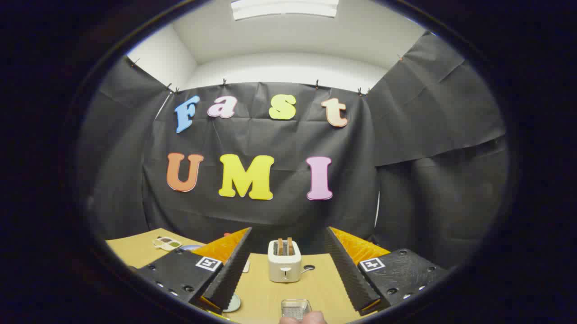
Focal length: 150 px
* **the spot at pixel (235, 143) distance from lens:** 0.869 metres
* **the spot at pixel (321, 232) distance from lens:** 0.804 metres
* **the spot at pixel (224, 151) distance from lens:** 0.851 metres
